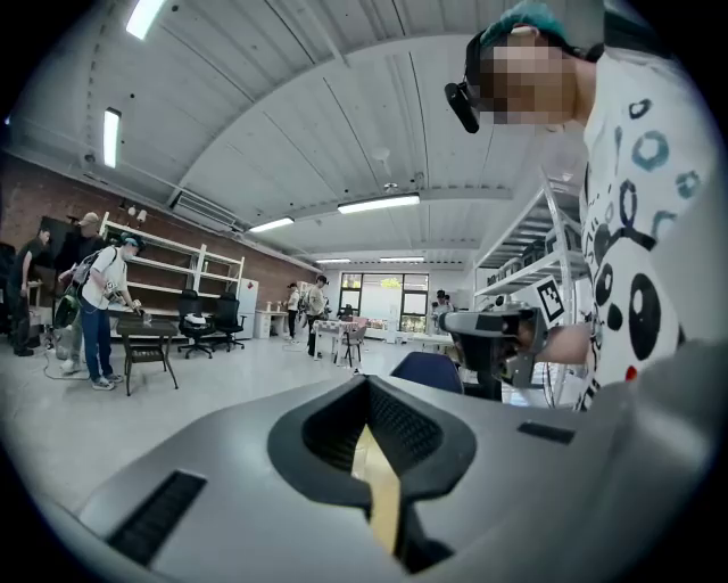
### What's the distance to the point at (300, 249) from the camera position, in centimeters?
541.2 centimeters.

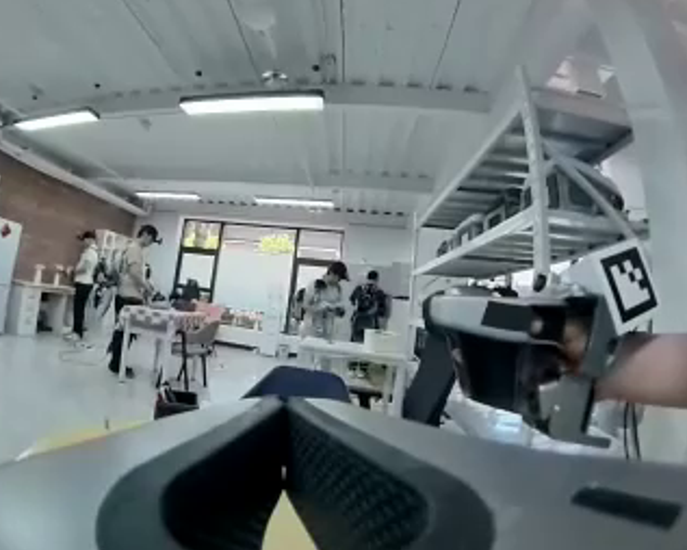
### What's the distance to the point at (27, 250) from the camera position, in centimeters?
370.2 centimeters.

